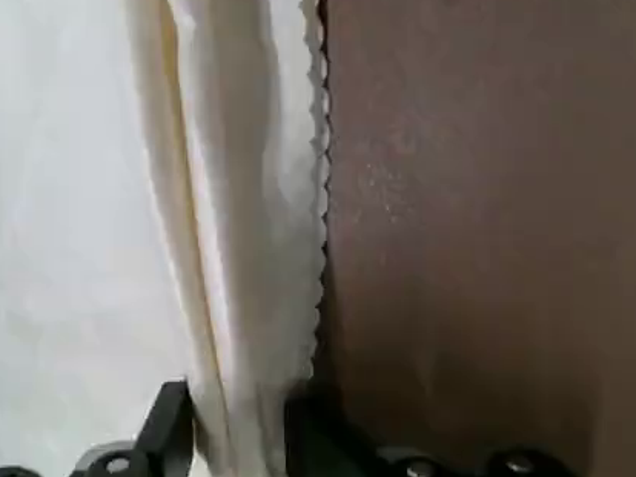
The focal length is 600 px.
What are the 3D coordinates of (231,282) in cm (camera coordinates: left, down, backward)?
(1.9, 0.9, -12.7)

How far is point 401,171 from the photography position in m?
0.117

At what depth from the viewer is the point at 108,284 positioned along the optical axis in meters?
0.176

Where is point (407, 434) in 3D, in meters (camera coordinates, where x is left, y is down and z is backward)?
(-0.019, 0.042, -0.133)

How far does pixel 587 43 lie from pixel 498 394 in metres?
0.066

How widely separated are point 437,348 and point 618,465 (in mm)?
36

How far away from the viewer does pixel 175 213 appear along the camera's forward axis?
0.133m

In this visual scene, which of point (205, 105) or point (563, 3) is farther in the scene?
point (205, 105)

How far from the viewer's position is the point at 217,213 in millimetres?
124

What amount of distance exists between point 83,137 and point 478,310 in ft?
0.384

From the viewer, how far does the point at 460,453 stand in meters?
0.127

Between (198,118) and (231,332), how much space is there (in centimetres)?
4.6

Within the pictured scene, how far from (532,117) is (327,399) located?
7.9 centimetres

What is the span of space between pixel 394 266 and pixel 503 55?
0.151ft

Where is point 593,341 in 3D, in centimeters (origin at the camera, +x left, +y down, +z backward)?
(-4.7, 1.7, -10.6)

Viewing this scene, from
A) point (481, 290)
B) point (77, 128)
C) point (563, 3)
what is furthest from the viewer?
point (77, 128)

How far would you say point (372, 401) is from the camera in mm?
136

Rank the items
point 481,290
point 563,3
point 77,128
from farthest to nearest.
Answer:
1. point 77,128
2. point 481,290
3. point 563,3

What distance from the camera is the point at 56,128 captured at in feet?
0.562

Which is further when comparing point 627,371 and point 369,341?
point 369,341

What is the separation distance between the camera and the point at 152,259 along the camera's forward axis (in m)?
0.162

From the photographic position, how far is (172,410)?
0.137 meters
